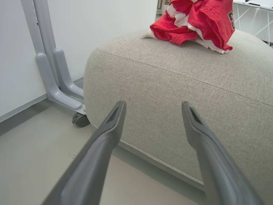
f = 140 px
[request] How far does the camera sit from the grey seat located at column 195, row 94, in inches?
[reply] Approx. 9.1 inches.
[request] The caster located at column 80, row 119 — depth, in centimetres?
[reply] Approx. 53.4 centimetres.
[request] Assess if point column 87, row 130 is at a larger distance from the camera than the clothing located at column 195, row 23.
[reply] Yes.
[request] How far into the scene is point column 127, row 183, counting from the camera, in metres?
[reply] Approx. 0.401 metres.
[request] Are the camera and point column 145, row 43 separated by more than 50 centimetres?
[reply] No.
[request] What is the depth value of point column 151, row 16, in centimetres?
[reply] Approx. 110.5 centimetres.
